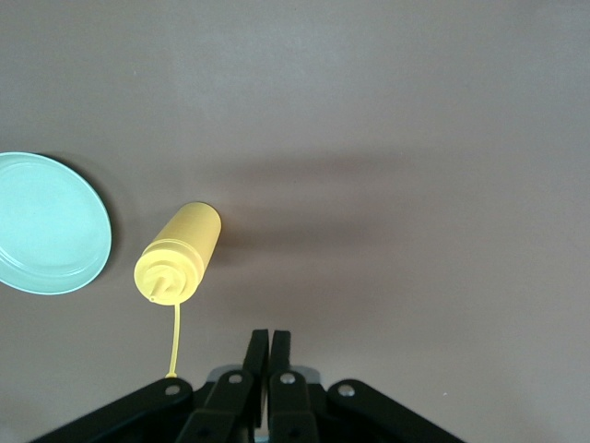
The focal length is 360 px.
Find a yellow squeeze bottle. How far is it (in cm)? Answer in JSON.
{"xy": [174, 254], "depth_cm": 33.8}
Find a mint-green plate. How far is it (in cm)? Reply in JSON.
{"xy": [42, 226], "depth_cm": 48.9}
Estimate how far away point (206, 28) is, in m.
0.421
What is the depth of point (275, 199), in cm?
49.2
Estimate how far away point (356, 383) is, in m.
0.112
